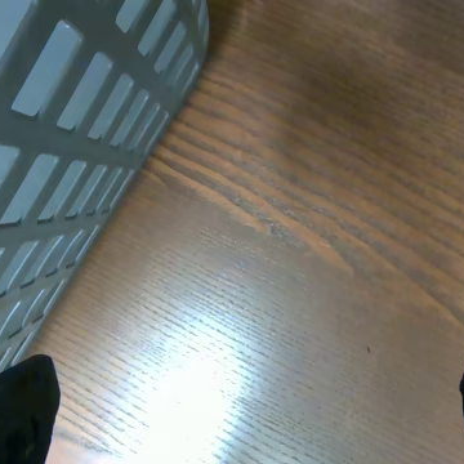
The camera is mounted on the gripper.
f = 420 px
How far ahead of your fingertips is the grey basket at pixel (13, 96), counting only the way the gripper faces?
~3.7cm

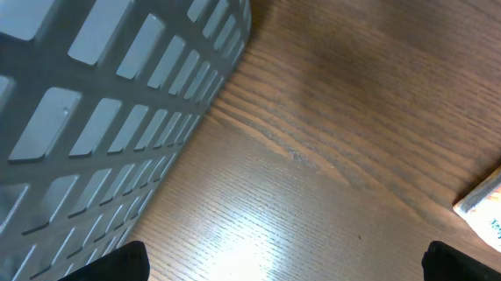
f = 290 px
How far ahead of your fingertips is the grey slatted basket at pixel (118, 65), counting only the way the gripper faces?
~4.9cm

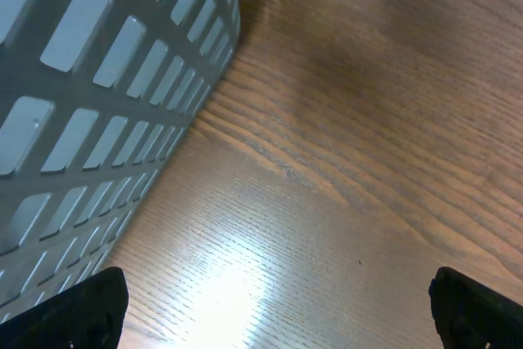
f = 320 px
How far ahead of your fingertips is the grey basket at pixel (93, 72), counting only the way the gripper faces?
~3.8cm

